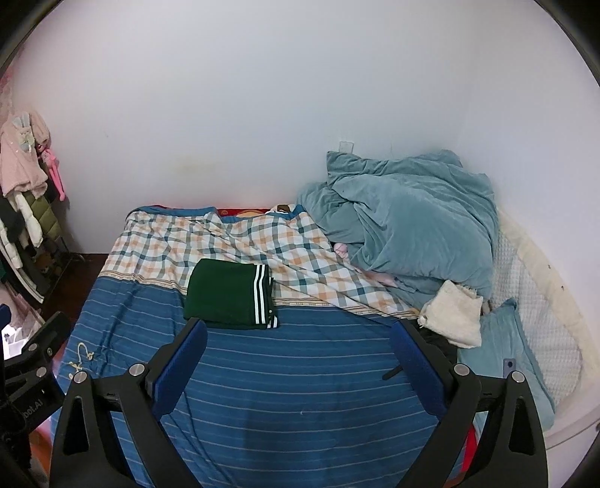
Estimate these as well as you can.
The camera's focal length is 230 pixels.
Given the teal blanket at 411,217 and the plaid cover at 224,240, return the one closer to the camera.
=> The teal blanket
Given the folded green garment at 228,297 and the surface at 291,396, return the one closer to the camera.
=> The surface at 291,396
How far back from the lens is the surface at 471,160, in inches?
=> 35.6 inches
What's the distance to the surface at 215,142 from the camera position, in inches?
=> 34.7 inches
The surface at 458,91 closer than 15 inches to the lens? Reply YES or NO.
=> NO
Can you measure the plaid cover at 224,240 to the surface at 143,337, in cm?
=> 47.0 centimetres
